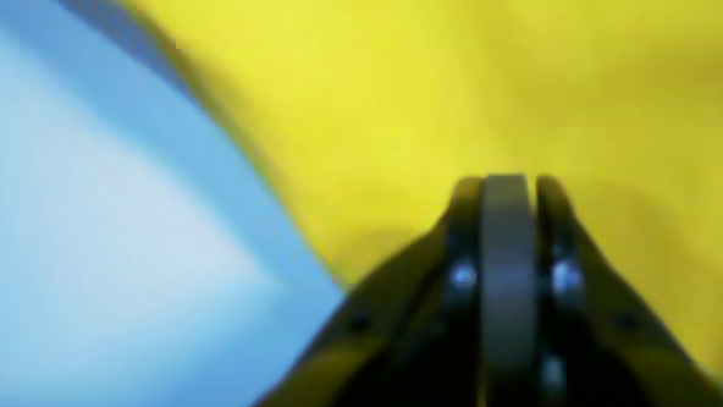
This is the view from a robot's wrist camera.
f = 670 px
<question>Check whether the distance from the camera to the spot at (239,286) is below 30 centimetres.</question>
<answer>Yes</answer>
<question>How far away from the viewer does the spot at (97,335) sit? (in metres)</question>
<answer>0.160 metres</answer>
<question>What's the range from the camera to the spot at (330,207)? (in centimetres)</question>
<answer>14.8 centimetres</answer>
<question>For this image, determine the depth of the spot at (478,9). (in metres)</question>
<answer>0.142 metres</answer>
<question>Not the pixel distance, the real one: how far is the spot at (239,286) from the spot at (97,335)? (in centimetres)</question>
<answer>3.4 centimetres</answer>
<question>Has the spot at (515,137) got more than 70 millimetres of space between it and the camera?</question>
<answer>Yes</answer>
